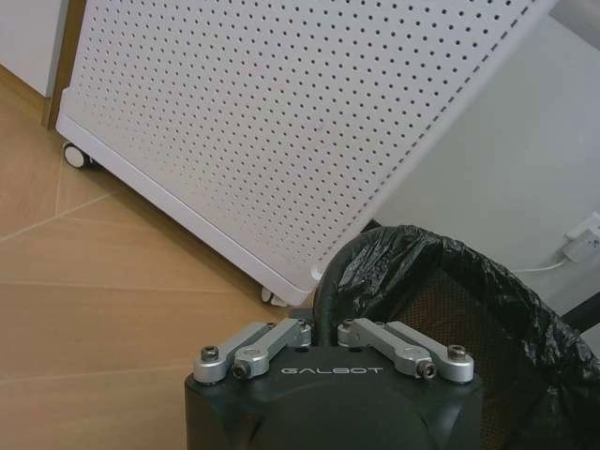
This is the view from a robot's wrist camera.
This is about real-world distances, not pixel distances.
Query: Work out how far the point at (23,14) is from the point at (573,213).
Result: Approximately 1236 mm.
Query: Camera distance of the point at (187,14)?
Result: Approximately 504 mm.
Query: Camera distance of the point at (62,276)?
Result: Approximately 537 mm.
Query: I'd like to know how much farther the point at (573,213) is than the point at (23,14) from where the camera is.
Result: Approximately 303 mm.
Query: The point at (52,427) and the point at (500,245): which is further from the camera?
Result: The point at (500,245).
